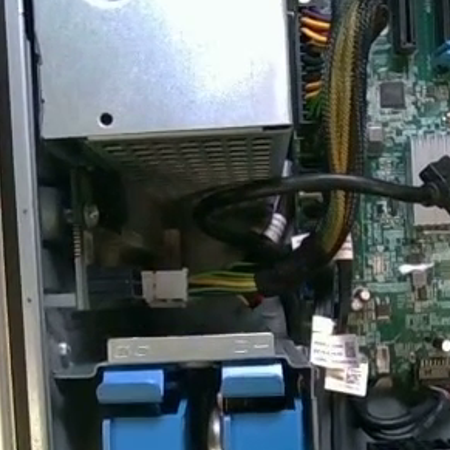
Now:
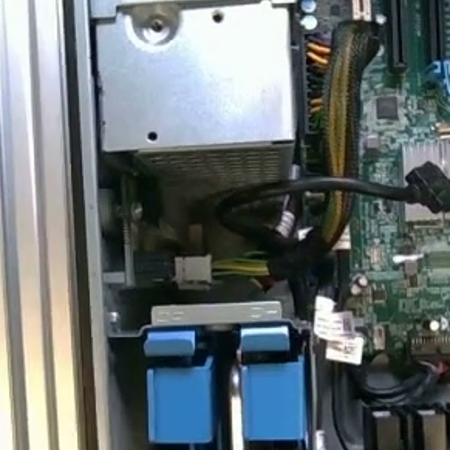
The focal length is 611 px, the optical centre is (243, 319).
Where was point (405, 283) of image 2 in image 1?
[413, 296]
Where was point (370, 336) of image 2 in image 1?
[373, 357]
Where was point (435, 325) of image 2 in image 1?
[447, 345]
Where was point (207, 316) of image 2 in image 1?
[180, 351]
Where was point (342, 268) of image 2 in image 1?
[343, 280]
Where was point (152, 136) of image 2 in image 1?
[106, 120]
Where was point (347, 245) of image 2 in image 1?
[349, 254]
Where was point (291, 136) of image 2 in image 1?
[287, 120]
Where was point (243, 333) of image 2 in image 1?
[225, 373]
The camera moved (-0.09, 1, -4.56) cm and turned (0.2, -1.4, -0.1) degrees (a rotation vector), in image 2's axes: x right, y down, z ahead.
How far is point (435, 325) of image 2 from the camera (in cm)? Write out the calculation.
In image 1: (447, 345)
Lens distortion: small
With the camera's turn undone = (447, 345) rotated by (-0.2, 1.4, 0.1) degrees = (464, 348)
Disparity in x = 464 - 435 = 29 px
Pixels from centre = 464 - 243 = 221 px
Depth = (focal length × move right - pixels from centre × move ahead) / disparity = (611 × (-0.09) - 221 × (-4.56)) / 29 = (-54.99 - (-1007.76)) / 29 = 952.77 / 29 = 32.9 cm
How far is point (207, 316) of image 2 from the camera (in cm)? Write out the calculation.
In image 1: (180, 351)
Lens distortion: small
With the camera's turn undone = (180, 351) rotated by (-0.2, 1.4, 0.1) degrees = (195, 353)
Disparity in y = 353 - 316 = 37 px
Pixels from centre = 353 - 319 = 34 px
Depth = (focal length × move down - pixels from centre × move ahead) / disparity = (611 × 1 - 34 × (-4.56)) / 37 = (611 - (-155.04)) / 37 = 766.04 / 37 = 20.7 cm
